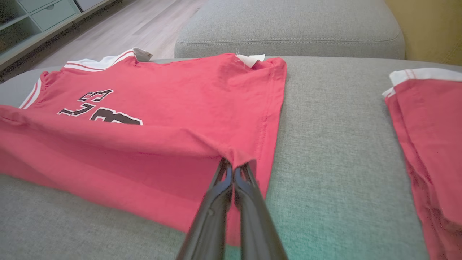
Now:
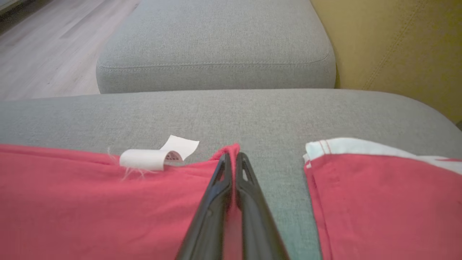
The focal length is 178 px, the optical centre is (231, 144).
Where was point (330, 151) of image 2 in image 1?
[414, 76]
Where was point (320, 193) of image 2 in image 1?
[404, 113]
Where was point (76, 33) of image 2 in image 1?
[146, 30]
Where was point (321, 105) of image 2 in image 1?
[395, 65]
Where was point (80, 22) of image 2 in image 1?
[149, 22]
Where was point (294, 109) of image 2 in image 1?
[368, 66]
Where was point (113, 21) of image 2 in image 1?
[177, 22]
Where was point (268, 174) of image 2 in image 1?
[347, 105]
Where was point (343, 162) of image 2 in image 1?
[428, 86]
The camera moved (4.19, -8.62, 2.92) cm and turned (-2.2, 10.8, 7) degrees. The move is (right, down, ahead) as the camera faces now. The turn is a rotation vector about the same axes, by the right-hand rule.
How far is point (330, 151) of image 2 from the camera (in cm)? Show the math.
Same point in image 1: (414, 76)
Lens distortion: too large to triangulate
Depth: about 14.0 cm
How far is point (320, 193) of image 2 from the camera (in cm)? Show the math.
Same point in image 1: (404, 113)
Lens distortion: too large to triangulate
Depth: about 13.9 cm
